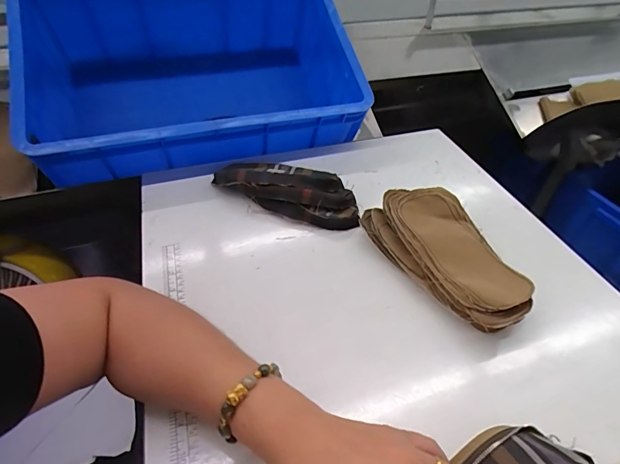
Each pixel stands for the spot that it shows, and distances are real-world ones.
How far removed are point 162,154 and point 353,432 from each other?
46.5 centimetres

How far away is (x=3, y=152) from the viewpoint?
0.596 meters

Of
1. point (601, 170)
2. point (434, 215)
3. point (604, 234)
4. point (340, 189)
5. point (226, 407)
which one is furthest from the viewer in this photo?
point (601, 170)

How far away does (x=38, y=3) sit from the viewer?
640mm

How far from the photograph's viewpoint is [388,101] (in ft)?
5.557

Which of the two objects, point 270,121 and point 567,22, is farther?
point 567,22

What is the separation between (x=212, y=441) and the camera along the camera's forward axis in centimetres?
32.4

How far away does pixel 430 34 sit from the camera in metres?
0.999

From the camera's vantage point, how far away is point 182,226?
1.642 ft

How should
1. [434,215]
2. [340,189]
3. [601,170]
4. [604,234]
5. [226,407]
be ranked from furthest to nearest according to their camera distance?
[601,170] > [604,234] > [340,189] > [434,215] > [226,407]

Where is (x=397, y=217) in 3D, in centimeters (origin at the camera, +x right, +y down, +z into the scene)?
(11.2, -1.8, 48.6)

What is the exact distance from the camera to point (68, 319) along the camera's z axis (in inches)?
11.51

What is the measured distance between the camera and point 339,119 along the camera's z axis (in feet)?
2.034

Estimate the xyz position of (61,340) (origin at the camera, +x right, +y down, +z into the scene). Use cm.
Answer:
(-18.5, 8.1, 28.2)

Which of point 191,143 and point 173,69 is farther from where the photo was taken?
point 173,69

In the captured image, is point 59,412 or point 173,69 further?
point 173,69

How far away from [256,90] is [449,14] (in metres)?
0.566

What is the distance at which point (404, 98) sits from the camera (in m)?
1.687

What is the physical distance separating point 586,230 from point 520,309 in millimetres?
880

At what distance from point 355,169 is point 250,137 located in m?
0.176

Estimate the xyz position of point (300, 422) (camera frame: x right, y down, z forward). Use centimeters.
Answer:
(-0.7, 13.8, 27.4)

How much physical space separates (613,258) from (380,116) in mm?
1070

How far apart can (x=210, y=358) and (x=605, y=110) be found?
1326 millimetres
